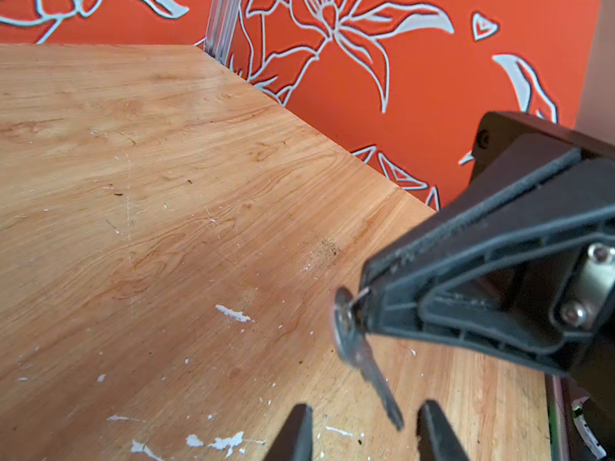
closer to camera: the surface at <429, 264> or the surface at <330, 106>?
The surface at <429, 264>
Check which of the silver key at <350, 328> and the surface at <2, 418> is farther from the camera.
The surface at <2, 418>
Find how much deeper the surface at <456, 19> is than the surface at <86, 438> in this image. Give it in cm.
30.3 cm
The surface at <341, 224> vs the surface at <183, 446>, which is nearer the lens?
The surface at <183, 446>
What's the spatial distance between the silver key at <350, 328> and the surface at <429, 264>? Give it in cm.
2.4 cm
